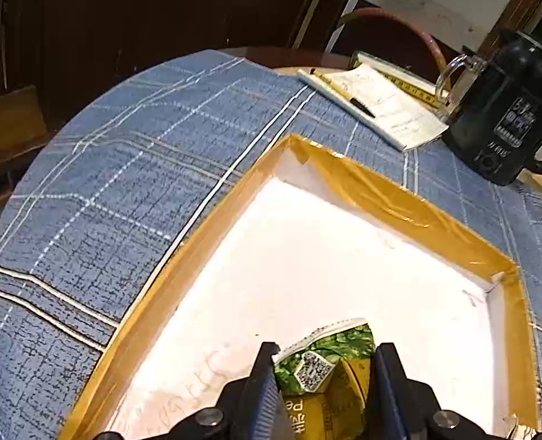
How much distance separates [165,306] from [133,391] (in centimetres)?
4.4

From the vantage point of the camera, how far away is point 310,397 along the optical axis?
0.100 meters

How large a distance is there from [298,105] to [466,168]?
0.266 meters

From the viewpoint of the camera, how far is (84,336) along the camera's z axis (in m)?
0.154

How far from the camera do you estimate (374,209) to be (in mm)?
271

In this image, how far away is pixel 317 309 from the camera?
0.204 meters

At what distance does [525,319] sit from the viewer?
200 mm

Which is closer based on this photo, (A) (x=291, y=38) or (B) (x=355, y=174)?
(B) (x=355, y=174)

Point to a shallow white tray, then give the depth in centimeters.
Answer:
[386,199], 26.4 centimeters

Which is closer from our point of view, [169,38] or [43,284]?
[43,284]

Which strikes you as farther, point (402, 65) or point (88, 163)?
point (402, 65)

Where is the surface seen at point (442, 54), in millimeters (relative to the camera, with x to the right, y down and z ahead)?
(742, -794, 1328)

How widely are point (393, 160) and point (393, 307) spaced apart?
21.2 centimetres

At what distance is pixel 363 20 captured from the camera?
5.081ft

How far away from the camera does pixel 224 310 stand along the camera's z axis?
186 mm

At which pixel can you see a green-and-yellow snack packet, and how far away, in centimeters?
(329,403), 9.7 centimeters

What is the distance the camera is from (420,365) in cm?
19.3

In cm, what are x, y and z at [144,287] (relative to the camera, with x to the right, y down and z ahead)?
(-7.2, 3.6, 18.4)

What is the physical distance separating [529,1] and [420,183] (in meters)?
1.504
